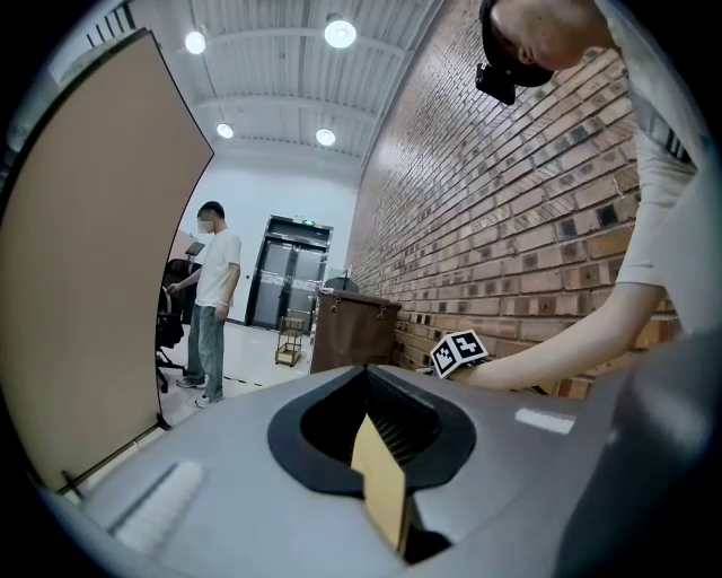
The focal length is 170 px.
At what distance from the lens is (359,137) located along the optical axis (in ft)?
13.174

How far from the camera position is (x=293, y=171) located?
14.404 ft

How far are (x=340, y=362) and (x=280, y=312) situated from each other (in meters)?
4.061

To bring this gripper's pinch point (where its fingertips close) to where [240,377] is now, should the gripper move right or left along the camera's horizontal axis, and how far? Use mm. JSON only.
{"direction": "left", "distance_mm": 1366}

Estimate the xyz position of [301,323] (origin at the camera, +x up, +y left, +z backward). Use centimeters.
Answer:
(-57.7, 91.4, -246.8)

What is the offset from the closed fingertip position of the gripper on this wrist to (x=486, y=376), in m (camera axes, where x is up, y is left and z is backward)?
(-0.101, -0.203, -0.120)

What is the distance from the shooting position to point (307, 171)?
449.3 cm

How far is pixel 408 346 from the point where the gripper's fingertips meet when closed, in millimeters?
835

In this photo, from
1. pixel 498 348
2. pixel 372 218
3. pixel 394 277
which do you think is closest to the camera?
pixel 498 348

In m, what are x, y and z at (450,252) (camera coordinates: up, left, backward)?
(0.144, -0.383, -0.681)

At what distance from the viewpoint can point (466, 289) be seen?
1.856ft

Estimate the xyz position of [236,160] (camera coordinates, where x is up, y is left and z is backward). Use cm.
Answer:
(393.9, 396.7, -392.0)

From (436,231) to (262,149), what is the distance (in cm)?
636.1

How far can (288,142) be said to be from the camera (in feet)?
14.201

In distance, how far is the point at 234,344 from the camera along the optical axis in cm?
246.1

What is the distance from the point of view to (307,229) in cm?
450.3

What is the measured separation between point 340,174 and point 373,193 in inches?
122.25

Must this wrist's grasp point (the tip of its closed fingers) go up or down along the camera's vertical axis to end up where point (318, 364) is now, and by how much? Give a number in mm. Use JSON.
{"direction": "down", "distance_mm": 310}

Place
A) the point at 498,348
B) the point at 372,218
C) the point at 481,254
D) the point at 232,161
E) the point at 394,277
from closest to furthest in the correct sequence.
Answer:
1. the point at 498,348
2. the point at 481,254
3. the point at 394,277
4. the point at 372,218
5. the point at 232,161

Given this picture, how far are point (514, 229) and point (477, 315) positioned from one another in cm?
29.5

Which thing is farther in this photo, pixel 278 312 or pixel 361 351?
pixel 278 312

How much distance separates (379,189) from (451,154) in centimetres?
164.0

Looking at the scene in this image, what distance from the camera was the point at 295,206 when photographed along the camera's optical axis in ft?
14.387

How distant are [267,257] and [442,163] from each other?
4.555 metres

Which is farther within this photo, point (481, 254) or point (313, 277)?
point (313, 277)

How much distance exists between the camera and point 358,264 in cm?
271.0

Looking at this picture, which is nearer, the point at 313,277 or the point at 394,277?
the point at 394,277
